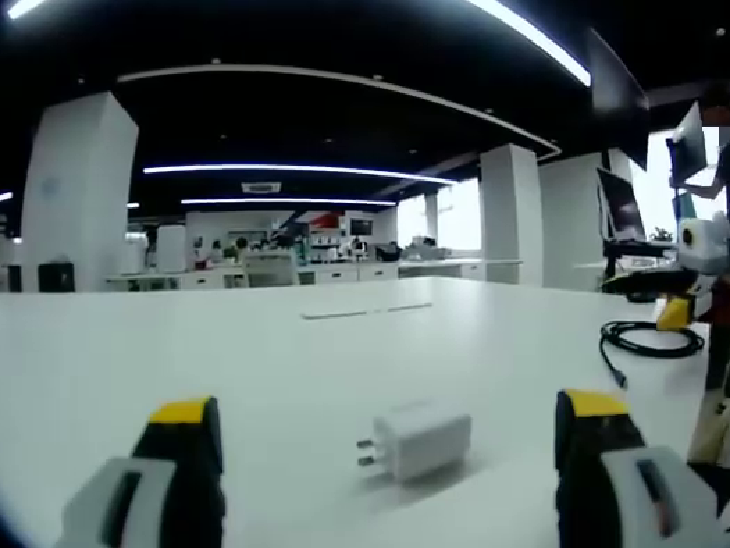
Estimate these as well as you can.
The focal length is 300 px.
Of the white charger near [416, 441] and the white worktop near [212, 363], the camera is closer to the white charger.
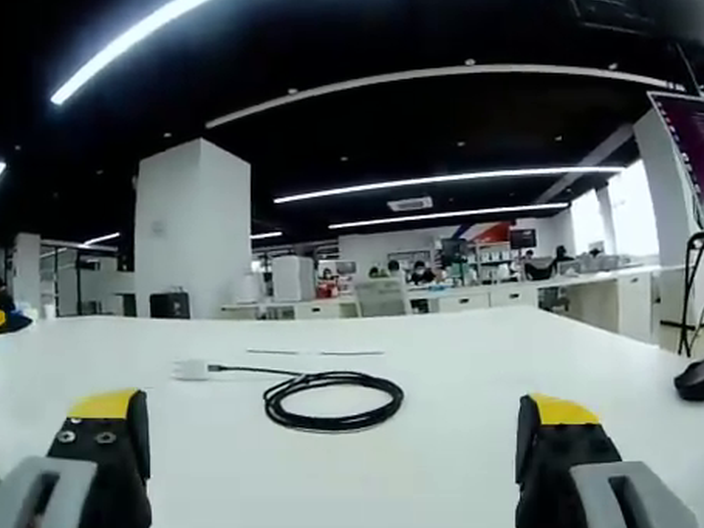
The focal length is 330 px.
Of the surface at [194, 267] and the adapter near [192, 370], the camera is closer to the adapter near [192, 370].
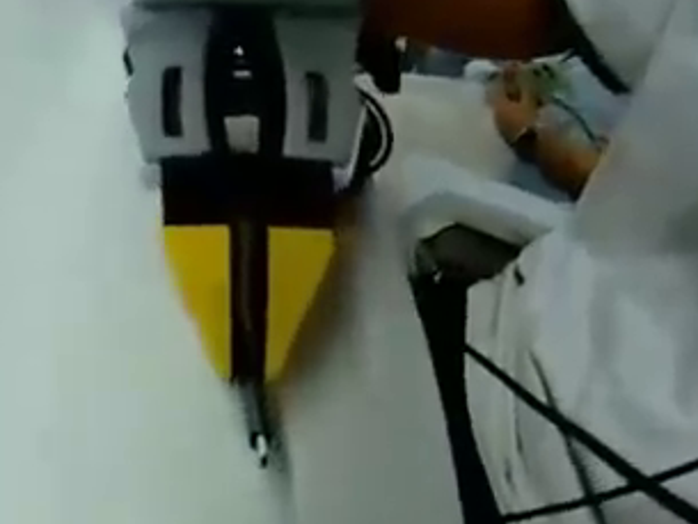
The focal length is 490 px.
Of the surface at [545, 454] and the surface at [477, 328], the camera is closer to the surface at [545, 454].
